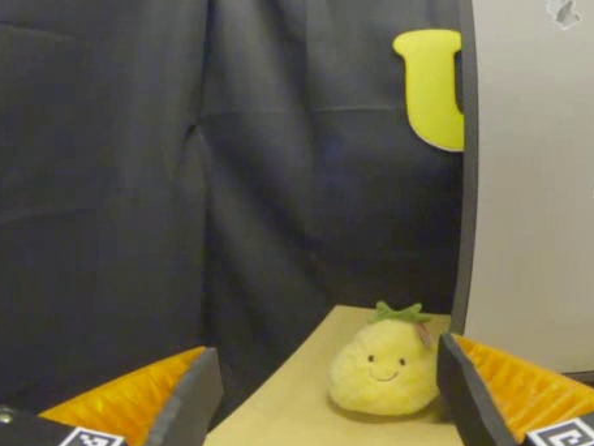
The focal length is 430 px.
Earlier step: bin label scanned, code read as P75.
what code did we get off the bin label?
P75
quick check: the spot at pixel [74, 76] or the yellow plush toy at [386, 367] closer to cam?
The yellow plush toy at [386, 367]
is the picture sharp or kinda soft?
It's a bit soft and grainy, but the main things are still easy to make out.
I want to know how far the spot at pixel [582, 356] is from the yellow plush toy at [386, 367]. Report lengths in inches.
12 inches
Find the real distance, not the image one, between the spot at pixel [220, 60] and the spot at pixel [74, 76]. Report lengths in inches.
16 inches
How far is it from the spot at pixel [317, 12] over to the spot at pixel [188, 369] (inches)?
40 inches
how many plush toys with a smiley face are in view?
just one
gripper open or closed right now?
open
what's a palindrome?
It's a word or phrase that reads the same forwards and backwards, like "level".
